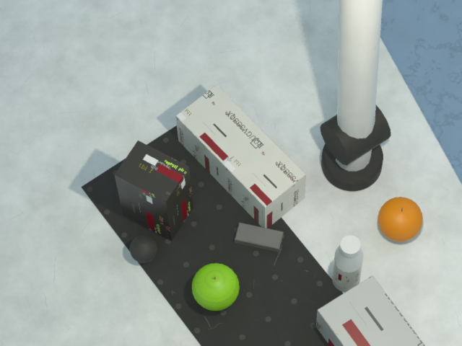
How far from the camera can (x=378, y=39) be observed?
2.111 m

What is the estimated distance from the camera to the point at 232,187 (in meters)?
2.407

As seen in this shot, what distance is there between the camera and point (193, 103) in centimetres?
241.7

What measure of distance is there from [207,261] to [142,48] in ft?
1.322

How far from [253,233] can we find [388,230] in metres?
0.212

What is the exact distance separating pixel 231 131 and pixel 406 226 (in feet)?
1.017

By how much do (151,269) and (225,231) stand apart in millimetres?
131

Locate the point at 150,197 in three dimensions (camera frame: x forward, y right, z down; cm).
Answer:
(229.8, -12.1, 3.7)

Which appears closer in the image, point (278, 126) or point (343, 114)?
point (343, 114)

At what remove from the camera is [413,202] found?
2375mm

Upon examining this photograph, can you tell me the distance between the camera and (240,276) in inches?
93.86

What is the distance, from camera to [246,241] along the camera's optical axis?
2393mm

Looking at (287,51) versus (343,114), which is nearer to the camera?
(343,114)

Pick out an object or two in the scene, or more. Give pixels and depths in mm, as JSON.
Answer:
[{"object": "block", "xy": [258, 237], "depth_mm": 2395}, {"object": "bottle", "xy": [347, 264], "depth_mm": 2275}]

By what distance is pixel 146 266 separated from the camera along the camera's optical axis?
2395 mm

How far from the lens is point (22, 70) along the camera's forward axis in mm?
2555

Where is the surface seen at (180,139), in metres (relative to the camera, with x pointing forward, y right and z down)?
(2.475, -0.082, -0.054)

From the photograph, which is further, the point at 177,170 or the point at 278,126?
the point at 278,126
